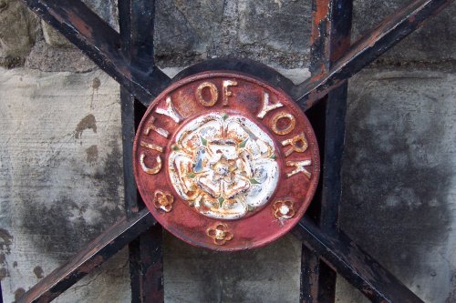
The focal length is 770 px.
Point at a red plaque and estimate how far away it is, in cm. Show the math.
Position in the image: (226, 161)
Edge pixels: (140, 125), (310, 197)
Size in pixels = √((310 − 140)² + (197 − 125)²) = 185 px
True size ≈ 25.0 cm
Distance from the camera = focal length × true size ÷ size in pixels = 770 × 25.0 ÷ 185 = 104.1 cm
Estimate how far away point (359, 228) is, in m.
1.276
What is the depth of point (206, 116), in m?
1.036
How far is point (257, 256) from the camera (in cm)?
130.8
